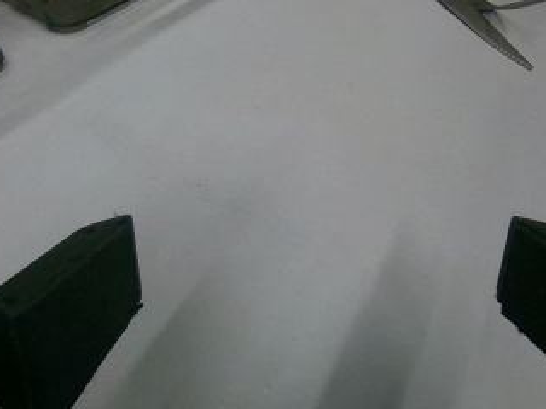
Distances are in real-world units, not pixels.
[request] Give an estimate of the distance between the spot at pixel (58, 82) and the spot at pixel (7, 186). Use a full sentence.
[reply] The estimated distance from the spot at pixel (7, 186) to the spot at pixel (58, 82) is 0.057m.
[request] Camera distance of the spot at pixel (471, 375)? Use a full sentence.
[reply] From the viewpoint of this photo, the spot at pixel (471, 375) is 0.115m away.
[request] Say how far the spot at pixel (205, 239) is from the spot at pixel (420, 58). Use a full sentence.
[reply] The straight-line distance between the spot at pixel (205, 239) and the spot at pixel (420, 58) is 0.170m.
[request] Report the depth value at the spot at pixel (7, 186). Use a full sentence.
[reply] The spot at pixel (7, 186) is at a depth of 0.132m.
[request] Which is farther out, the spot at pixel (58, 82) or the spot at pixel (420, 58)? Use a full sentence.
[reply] Comparing how far the spot at pixel (58, 82) and the spot at pixel (420, 58) are from the camera, the farther is the spot at pixel (420, 58).
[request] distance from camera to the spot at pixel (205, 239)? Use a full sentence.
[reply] The camera is separated from the spot at pixel (205, 239) by 0.131m.
